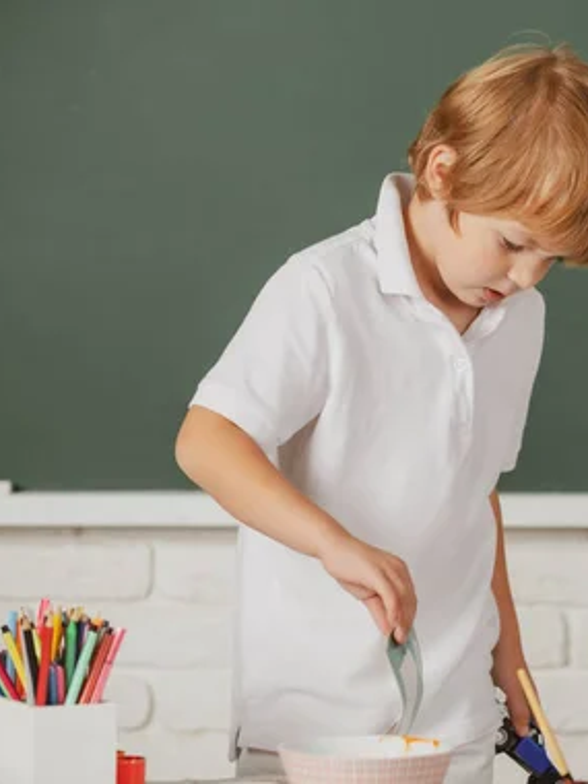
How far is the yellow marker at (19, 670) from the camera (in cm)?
190.7
